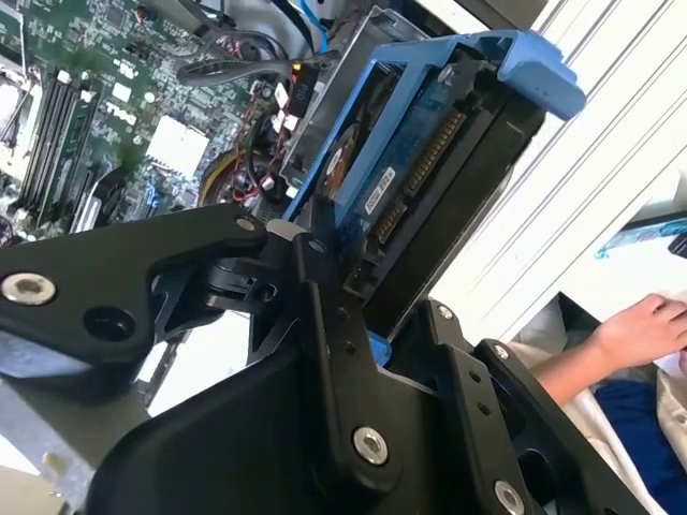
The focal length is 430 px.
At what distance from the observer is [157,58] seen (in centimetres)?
35.7

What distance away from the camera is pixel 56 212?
406 mm

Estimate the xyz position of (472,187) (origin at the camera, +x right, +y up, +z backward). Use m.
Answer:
(0.033, 0.017, -0.108)

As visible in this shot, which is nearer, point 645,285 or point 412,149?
point 412,149

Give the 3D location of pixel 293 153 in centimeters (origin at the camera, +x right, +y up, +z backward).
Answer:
(-3.0, 6.4, -26.7)

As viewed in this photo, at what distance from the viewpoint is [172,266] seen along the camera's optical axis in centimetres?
8.5

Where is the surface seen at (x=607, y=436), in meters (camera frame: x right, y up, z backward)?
(0.419, -0.286, -0.666)

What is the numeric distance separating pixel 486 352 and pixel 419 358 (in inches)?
0.77

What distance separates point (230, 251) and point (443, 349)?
5.6 cm

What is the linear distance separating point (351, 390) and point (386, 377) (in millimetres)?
20

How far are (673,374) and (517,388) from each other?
0.76 m

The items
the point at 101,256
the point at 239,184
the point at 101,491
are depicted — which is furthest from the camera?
the point at 239,184

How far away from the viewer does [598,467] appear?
3.56 inches

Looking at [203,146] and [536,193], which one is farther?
[536,193]

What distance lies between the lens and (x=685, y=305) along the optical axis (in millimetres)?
608

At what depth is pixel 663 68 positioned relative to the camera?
37.9cm

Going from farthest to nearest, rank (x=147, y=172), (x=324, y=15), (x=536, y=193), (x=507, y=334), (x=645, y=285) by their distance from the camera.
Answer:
(x=645, y=285) > (x=507, y=334) > (x=536, y=193) > (x=147, y=172) > (x=324, y=15)

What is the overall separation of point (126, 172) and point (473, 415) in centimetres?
40.8

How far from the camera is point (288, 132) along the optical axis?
12.83 inches

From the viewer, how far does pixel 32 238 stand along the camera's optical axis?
1.391 feet

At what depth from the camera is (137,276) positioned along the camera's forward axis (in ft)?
0.25

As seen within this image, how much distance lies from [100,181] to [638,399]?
32.88 inches

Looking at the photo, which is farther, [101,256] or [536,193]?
[536,193]
